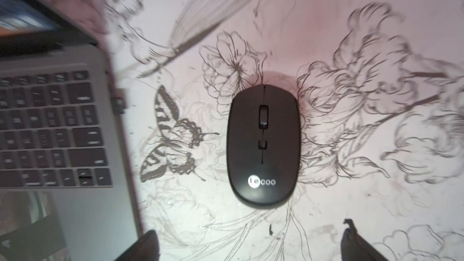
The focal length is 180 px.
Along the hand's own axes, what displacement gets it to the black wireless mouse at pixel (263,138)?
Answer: Right: 0.4 inches, up: 0.9 inches and forward: 2.4 inches.
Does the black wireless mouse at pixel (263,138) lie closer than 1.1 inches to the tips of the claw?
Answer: No.
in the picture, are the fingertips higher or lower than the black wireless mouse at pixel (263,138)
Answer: Lower.
